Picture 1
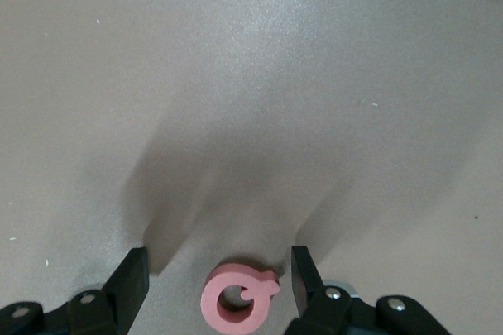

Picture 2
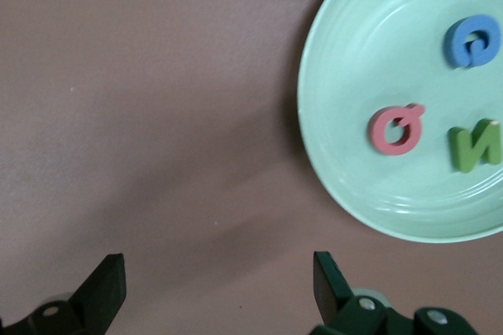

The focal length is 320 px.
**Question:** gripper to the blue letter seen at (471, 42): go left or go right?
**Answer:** right

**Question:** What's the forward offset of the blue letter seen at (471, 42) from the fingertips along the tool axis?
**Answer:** about 4.8 cm

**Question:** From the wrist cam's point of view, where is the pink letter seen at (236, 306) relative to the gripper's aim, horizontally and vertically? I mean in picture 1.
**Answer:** right by 0.9 cm; down by 2.2 cm

